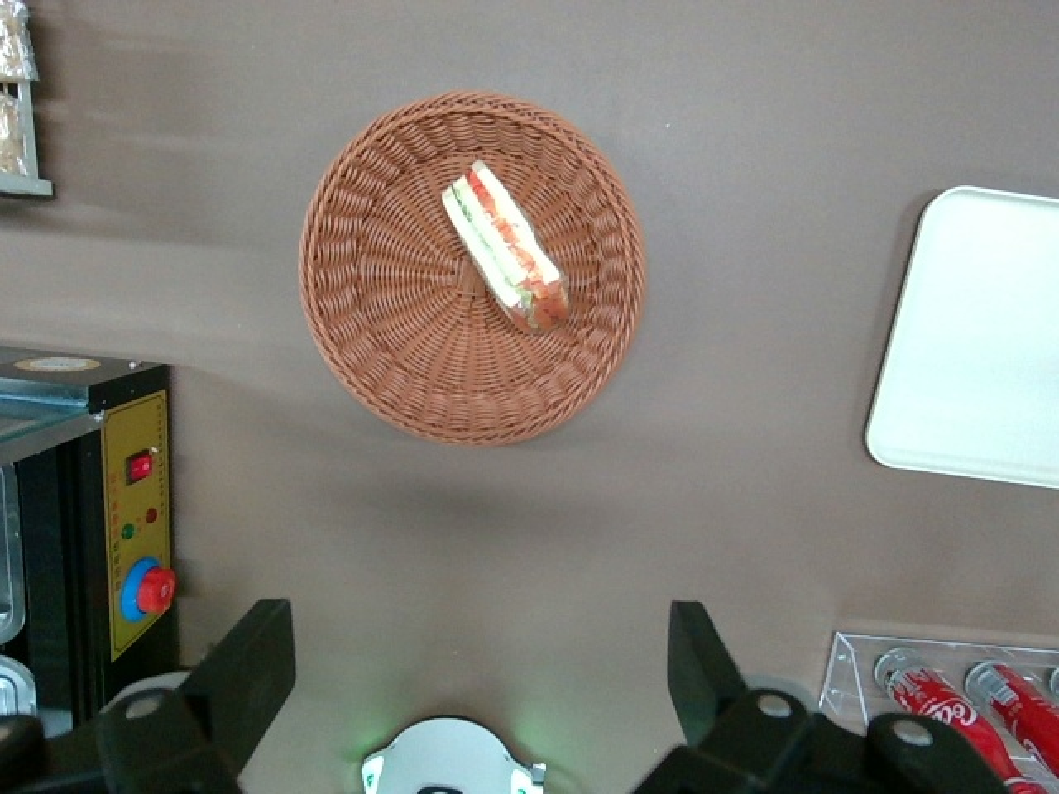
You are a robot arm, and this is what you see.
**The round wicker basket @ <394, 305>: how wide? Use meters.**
About 0.290 m across.

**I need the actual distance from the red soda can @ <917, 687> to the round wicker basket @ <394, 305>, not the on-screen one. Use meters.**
Estimated: 0.624 m.

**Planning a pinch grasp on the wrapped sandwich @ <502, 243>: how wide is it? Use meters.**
I'd estimate 0.049 m.

